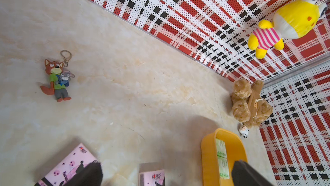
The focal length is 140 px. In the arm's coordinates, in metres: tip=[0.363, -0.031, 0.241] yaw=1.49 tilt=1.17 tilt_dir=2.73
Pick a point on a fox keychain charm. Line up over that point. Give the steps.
Fox keychain charm: pixel (58, 77)
Spot straight below the gripper: (87, 182)
Error right in the picture ~ -0.101 m
Error up in the picture ~ 0.154 m
Picture right, in the arm's axes = (cos(yaw), sin(yaw)) = (cos(1.49), sin(1.49)) = (0.081, 0.997)
Picture up, in the arm's axes = (-sin(yaw), cos(yaw)) = (-0.997, 0.081)
Move = error right * picture right + error up * picture up = -0.101 * (0.081, 0.997) + 0.154 * (-0.997, 0.081) = (-0.162, -0.088) m
Target = tip + move = (0.363, -0.031) + (-0.162, -0.088) = (0.201, -0.119) m
Length of the move = sqrt((-0.162)**2 + (-0.088)**2) = 0.184 m
Lined up to begin with (within 0.02 m)? 0.184 >= 0.02, so no
